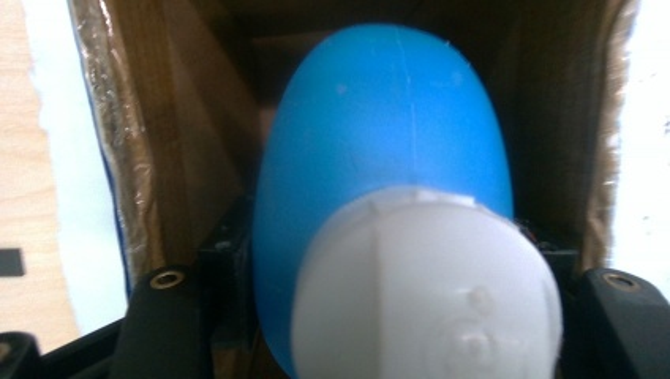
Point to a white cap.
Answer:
(395, 213)

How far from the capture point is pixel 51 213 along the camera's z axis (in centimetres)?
24.1

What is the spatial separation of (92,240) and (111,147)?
224 millimetres

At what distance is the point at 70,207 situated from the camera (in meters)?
0.24

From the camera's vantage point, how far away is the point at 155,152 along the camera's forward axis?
0.07 meters

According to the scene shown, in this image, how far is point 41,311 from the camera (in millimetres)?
256

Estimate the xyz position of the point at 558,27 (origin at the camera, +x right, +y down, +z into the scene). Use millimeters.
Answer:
(50, -37, 77)

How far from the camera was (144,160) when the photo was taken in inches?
2.68

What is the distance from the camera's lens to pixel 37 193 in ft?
0.78

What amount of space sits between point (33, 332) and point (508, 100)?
1.143ft

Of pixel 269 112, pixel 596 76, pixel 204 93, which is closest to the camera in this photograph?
pixel 596 76

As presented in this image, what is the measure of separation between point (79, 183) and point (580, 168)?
0.28m

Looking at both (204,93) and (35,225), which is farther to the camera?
(35,225)

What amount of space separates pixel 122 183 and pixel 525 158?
85 millimetres

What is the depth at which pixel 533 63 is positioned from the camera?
0.283 feet

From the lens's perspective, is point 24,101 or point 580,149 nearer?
point 580,149

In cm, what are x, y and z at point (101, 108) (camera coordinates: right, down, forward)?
(-4.2, -1.5, 6.1)

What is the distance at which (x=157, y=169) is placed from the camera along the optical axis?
74mm
